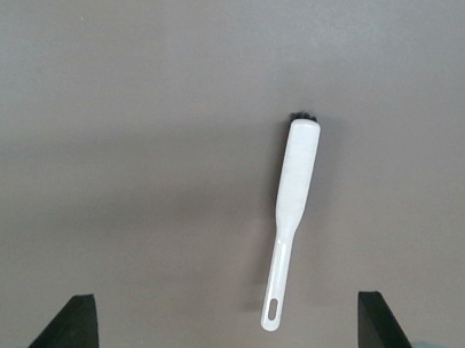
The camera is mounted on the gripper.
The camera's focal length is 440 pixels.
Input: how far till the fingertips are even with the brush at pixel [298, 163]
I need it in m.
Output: 0.409 m
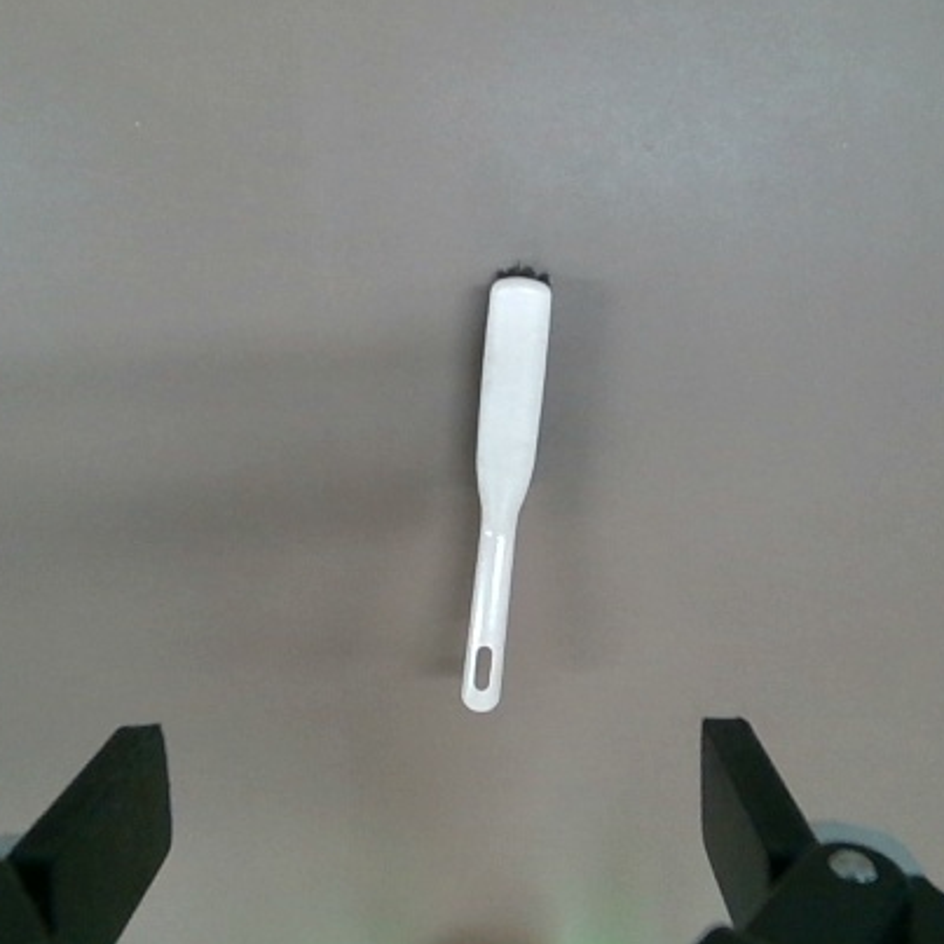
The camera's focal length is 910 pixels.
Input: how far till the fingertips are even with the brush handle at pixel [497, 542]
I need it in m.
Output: 0.437 m
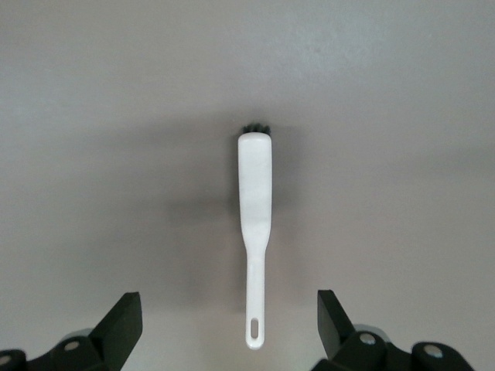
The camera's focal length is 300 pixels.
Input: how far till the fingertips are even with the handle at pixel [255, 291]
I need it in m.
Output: 0.227 m
